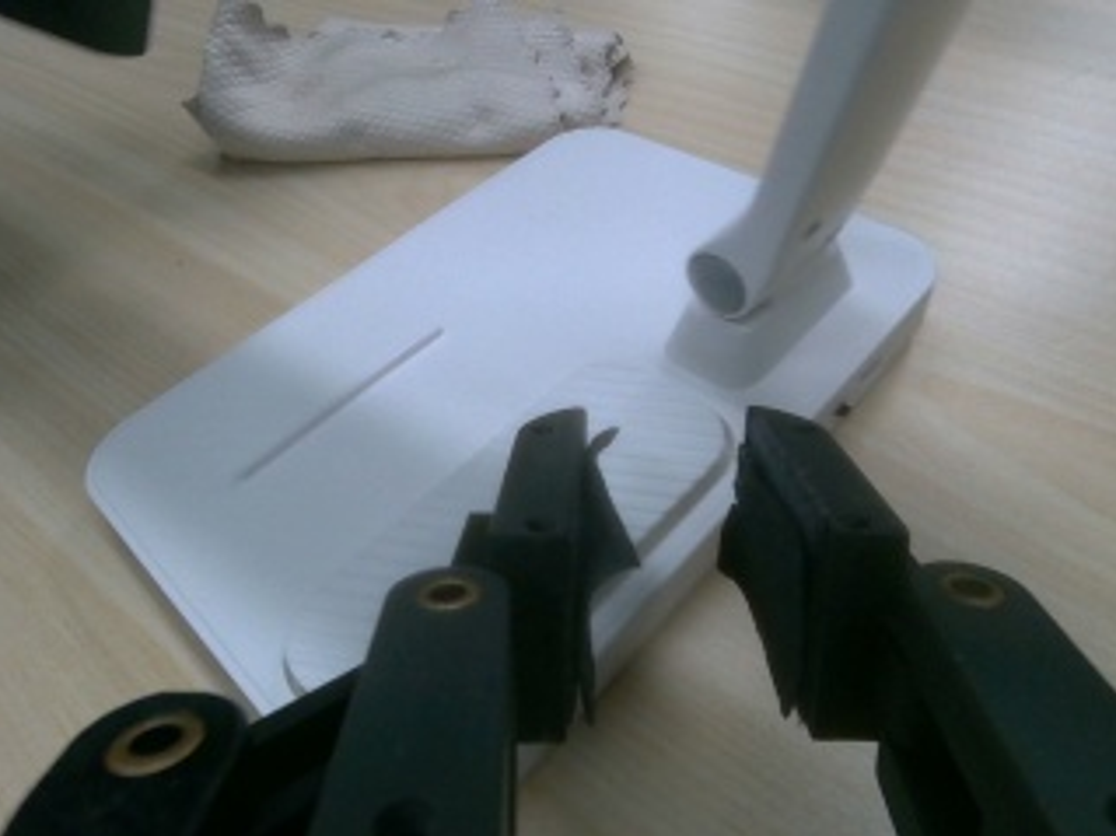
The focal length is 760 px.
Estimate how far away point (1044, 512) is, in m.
0.156
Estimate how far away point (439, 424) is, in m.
0.164
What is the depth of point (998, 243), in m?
0.208
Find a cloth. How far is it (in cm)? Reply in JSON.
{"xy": [355, 92], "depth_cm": 25.3}
